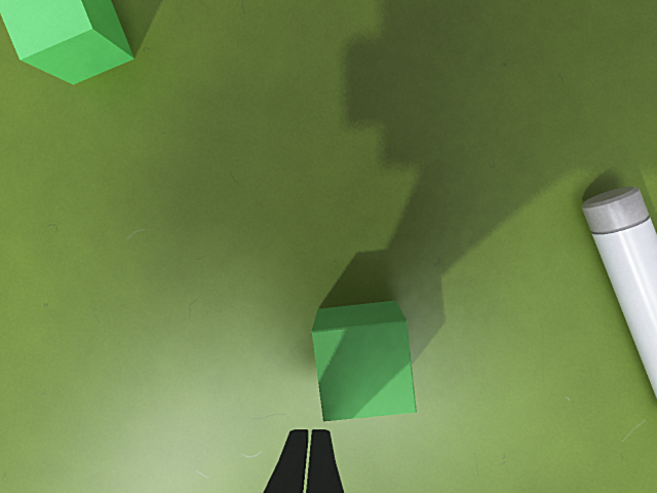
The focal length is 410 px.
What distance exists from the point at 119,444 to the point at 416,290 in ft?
0.396

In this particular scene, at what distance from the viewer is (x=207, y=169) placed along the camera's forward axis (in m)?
0.140

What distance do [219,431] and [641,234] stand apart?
151 millimetres

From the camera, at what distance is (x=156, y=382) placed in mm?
147

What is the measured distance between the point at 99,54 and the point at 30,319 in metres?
0.095

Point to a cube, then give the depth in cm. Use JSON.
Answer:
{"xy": [67, 36], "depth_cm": 11.5}

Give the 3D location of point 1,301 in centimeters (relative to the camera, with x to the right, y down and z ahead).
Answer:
(-11.7, 2.0, 14.7)

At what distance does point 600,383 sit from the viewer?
14.1 centimetres

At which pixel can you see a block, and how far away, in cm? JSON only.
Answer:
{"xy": [363, 362], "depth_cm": 11.6}

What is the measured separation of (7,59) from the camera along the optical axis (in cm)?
13.9

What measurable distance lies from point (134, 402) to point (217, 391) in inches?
1.19

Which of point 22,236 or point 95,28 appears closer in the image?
point 95,28

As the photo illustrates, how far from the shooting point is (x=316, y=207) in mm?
139

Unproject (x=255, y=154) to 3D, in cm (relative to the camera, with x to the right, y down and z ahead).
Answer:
(-2.5, -3.1, 13.9)

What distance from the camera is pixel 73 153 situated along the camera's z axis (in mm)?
141

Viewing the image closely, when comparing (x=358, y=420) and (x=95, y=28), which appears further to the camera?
(x=358, y=420)

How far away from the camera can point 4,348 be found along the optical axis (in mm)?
148

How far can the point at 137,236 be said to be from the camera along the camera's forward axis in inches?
5.62
